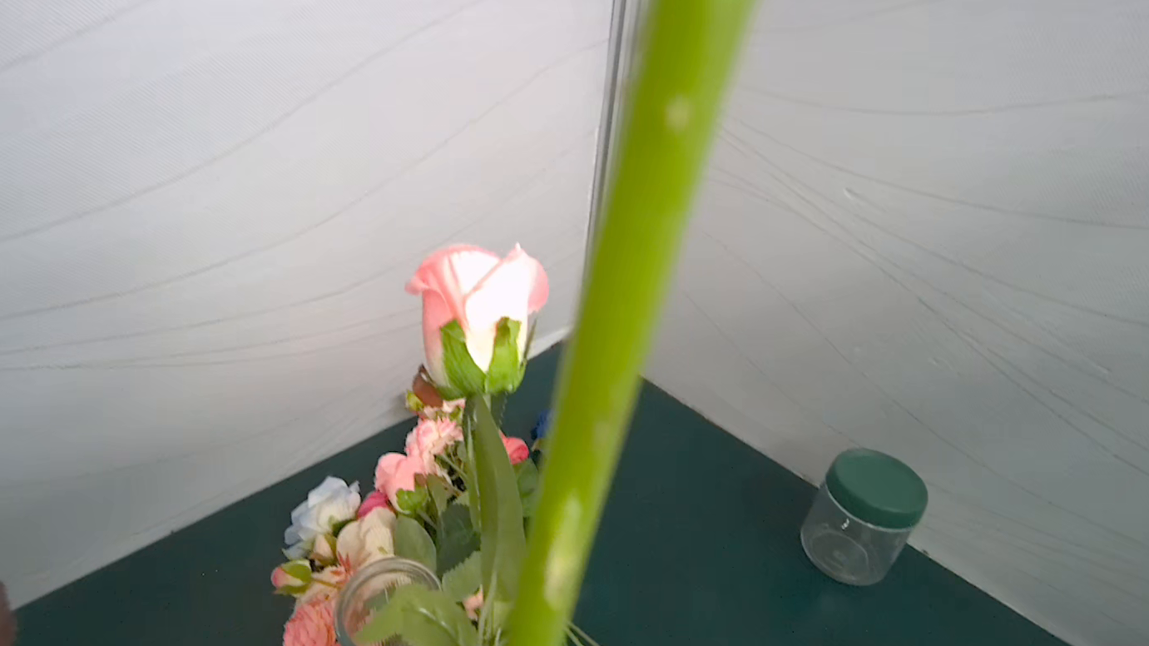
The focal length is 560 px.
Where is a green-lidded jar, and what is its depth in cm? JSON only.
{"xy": [871, 500], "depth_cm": 52.5}
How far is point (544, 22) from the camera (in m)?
0.653
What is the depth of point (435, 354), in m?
0.223
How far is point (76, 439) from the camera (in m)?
0.521
